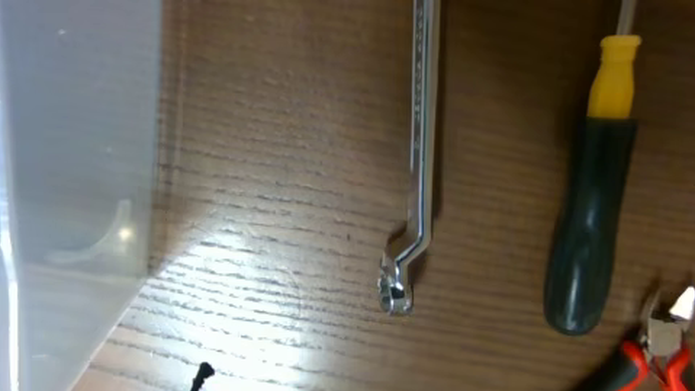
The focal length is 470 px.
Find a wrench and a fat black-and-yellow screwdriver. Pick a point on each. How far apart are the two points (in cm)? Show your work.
Wrench: at (408, 246), depth ≈ 17.2 cm
Fat black-and-yellow screwdriver: at (579, 269), depth ≈ 16.0 cm
Gap across the image ≈ 5.8 cm
Depth gap = 17.2 - 16.0 = 1.2 cm
Straight-line distance = √(gap across the image² + depth gap²) = √(5.8² + 1.2²) = 5.9 cm
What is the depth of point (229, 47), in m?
0.15
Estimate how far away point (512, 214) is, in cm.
17.2
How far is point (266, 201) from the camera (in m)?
0.17
